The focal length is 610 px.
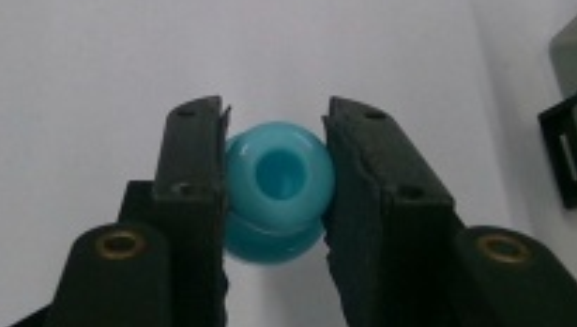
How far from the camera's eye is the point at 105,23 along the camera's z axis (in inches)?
7.06

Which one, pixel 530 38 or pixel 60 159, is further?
pixel 530 38

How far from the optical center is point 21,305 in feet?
0.52

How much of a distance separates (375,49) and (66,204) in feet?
0.33

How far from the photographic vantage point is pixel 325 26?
186 mm

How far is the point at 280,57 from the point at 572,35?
8.1cm

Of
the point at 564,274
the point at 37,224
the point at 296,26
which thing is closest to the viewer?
the point at 564,274

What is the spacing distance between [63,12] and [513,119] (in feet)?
0.45

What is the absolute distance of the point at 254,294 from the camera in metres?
0.17

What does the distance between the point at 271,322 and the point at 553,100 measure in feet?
0.34

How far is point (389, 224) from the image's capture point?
74 mm

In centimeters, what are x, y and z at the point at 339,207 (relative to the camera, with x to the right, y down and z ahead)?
(0.7, 0.6, 9.3)

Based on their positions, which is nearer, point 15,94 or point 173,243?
point 173,243

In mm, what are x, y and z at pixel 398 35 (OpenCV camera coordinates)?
(33, -39, 188)

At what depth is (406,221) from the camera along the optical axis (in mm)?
74

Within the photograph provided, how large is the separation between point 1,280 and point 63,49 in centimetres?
6.8

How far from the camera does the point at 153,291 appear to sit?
0.202ft

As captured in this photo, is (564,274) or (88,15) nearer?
(564,274)

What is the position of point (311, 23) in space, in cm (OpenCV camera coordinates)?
(0.7, -4.3, 18.6)

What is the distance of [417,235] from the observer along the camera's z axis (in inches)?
2.93

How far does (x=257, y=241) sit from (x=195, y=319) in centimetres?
2.1

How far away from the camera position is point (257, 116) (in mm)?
177

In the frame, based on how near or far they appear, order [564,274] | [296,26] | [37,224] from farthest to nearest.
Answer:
1. [296,26]
2. [37,224]
3. [564,274]
